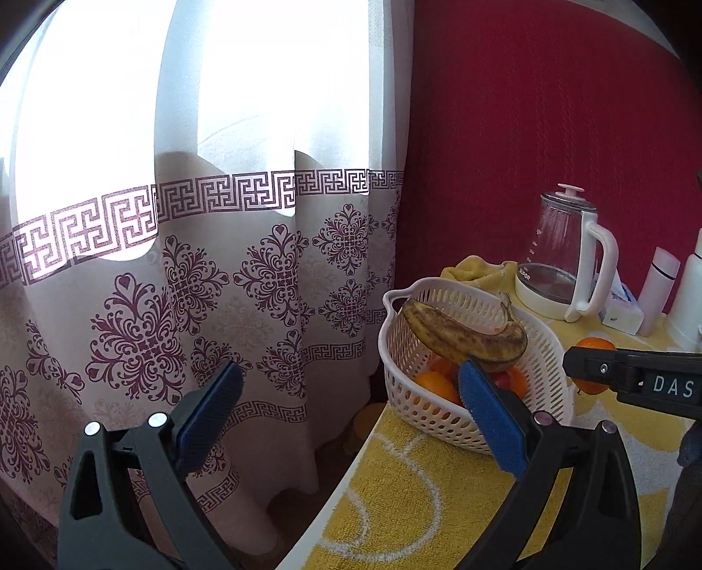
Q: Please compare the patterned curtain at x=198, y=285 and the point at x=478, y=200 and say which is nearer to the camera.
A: The patterned curtain at x=198, y=285.
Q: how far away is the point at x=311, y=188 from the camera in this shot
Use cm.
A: 49.5cm.
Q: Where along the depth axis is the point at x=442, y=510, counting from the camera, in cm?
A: 12.1cm.
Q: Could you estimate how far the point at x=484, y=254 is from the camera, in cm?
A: 78.6cm.
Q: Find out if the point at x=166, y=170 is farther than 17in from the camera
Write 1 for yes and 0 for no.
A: 0
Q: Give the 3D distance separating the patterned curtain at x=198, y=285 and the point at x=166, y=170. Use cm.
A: 16.6cm.
